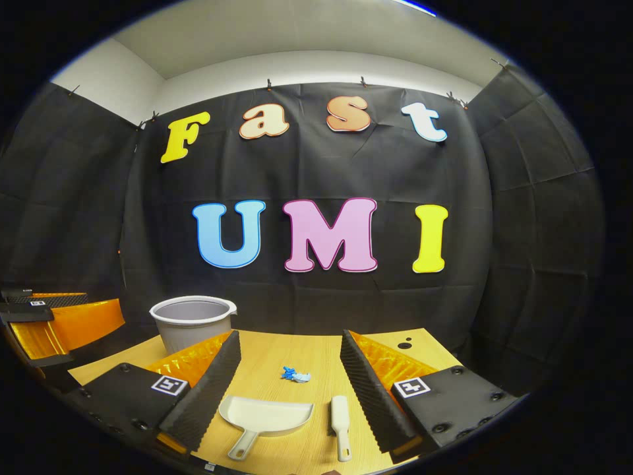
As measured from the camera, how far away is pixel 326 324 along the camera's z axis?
83.4cm

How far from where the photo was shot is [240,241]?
825mm

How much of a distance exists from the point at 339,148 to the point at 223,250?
70.4 cm

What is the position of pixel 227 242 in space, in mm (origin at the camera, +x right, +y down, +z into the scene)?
(-372, 22, 824)

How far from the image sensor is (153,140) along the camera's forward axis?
31.50 inches

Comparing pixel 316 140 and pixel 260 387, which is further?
pixel 316 140

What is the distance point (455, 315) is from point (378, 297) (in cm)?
47.6

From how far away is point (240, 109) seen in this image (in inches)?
32.78

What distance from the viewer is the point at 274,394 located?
401 millimetres

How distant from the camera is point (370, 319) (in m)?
0.833

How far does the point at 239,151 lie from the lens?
0.827m

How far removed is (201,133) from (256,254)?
75.1 centimetres

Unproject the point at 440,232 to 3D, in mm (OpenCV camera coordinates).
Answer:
(561, -28, 830)

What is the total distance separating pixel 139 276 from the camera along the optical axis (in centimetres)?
74.5

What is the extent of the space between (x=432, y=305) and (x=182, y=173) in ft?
4.510

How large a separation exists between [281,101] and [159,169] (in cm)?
73.3

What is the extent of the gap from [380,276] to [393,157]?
583mm

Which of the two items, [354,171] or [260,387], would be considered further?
[354,171]

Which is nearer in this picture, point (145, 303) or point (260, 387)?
point (260, 387)

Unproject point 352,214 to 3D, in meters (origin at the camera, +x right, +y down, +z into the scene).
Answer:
(0.143, -0.104, 0.818)

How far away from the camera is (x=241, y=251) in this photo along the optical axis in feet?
2.709
